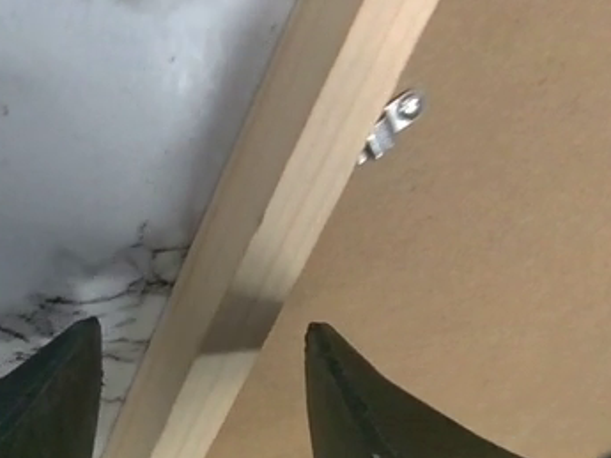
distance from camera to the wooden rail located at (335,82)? 12.1 cm
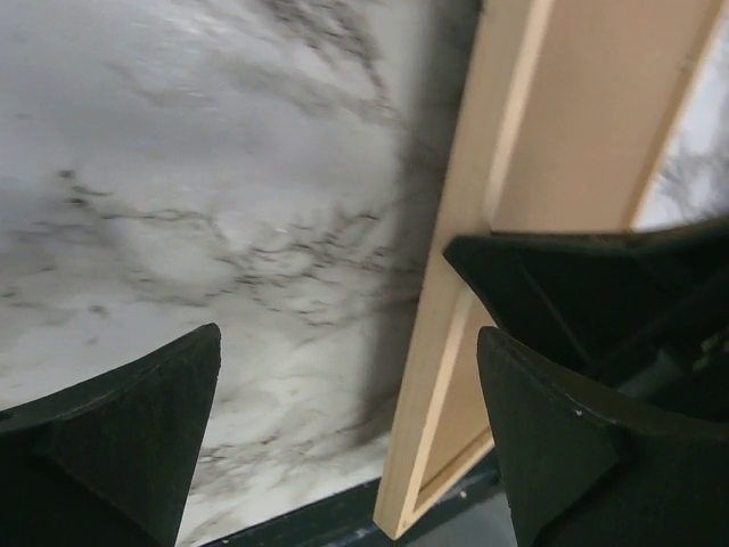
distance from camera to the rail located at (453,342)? 22.8 cm
